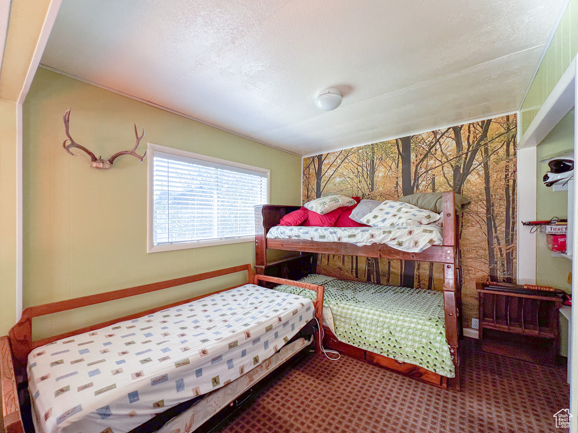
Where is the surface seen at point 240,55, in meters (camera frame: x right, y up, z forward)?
(-0.32, 1.08, 1.51)

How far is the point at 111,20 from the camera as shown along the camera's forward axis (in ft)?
3.99

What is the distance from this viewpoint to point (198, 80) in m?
1.78

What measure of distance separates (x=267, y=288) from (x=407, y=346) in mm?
1580

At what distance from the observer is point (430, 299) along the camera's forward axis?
243 centimetres

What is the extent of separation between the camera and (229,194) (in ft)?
9.39

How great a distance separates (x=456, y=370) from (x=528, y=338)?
1088 mm

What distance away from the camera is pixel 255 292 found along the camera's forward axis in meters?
2.56

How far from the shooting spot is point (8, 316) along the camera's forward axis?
1.43 metres

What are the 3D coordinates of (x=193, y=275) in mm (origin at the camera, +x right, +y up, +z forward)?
(-1005, -629, 2369)

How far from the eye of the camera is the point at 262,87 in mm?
1901

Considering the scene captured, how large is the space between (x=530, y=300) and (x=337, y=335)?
1.88 m

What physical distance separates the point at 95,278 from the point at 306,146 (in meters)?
2.99

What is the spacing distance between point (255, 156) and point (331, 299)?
2.14 meters

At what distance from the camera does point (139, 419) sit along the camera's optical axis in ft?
3.73

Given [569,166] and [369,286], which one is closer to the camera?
[569,166]

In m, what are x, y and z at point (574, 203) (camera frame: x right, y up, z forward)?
(1.08, 0.05, 0.84)

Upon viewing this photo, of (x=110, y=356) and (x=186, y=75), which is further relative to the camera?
(x=186, y=75)

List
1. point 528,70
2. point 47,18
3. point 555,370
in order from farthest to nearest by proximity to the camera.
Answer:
1. point 555,370
2. point 528,70
3. point 47,18

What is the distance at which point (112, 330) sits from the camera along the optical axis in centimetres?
169

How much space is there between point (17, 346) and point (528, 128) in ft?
13.6

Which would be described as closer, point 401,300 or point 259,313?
point 259,313

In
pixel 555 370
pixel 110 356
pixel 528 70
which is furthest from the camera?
pixel 555 370
